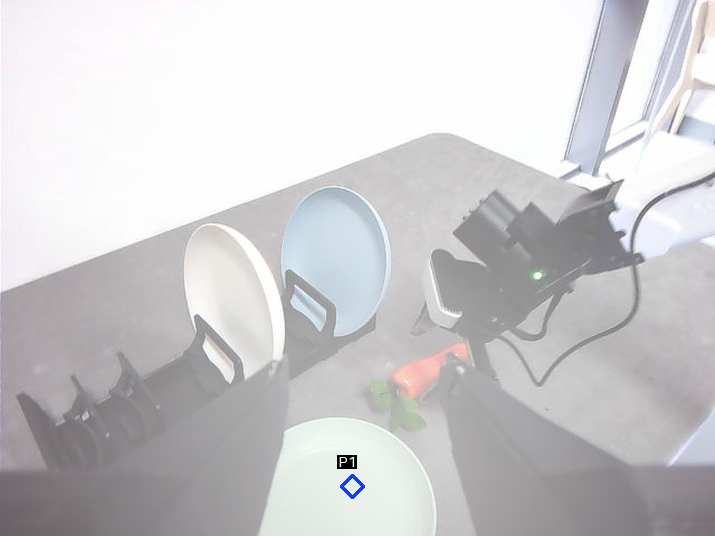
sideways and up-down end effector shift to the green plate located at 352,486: Left: 14 mm, down: 326 mm.
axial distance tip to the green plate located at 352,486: 302 mm.
